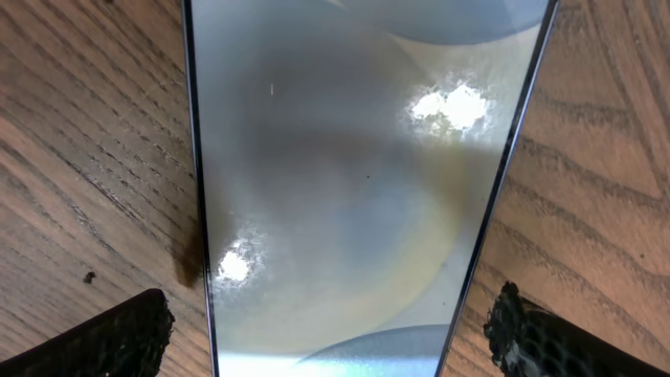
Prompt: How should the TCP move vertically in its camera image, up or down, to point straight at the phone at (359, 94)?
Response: up

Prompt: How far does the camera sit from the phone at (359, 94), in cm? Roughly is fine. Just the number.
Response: 8

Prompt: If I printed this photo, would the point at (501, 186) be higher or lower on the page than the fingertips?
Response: higher

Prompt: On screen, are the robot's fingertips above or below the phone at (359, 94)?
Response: below

